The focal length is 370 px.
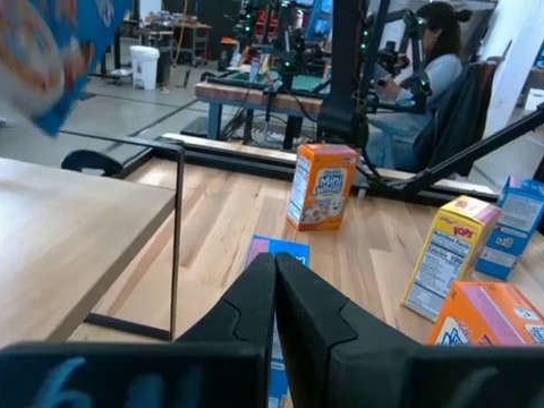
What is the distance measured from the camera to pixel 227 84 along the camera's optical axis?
6.165 feet

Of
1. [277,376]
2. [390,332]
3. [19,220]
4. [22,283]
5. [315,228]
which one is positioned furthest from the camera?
[315,228]

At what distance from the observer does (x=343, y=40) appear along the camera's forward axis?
570mm

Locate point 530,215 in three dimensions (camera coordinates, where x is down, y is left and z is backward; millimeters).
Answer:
(15, -321, -478)

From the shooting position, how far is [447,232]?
1.246 ft

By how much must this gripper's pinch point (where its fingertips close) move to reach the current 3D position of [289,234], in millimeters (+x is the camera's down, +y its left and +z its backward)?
(24, -23, -433)

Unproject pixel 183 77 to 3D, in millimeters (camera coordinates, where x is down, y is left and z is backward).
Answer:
(-2100, 1483, -6012)

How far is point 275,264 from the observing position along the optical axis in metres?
0.096

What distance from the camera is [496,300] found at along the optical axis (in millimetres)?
244

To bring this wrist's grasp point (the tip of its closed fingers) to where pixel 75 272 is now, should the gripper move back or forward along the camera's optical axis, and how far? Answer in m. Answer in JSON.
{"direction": "forward", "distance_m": 0.059}

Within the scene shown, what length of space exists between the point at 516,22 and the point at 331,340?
4.997m

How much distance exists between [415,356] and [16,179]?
28.6cm

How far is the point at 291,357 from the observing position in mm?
83

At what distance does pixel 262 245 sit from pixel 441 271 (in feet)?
0.729

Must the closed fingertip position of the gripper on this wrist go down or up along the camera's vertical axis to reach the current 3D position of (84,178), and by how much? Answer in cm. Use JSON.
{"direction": "up", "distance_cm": 3.9}

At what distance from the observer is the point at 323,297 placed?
7.6 cm

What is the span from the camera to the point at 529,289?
1.652 ft

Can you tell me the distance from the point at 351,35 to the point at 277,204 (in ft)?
0.938

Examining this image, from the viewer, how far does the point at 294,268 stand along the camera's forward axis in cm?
9.4

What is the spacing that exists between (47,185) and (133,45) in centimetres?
614.1

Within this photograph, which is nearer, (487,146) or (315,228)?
(315,228)

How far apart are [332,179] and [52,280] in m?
0.423

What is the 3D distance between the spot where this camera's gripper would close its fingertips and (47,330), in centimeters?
9.7

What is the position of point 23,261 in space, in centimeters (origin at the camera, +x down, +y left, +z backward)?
(2.8, 12.1, -16.9)

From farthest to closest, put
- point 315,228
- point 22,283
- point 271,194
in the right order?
point 271,194 > point 315,228 > point 22,283

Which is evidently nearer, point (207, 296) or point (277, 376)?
point (277, 376)
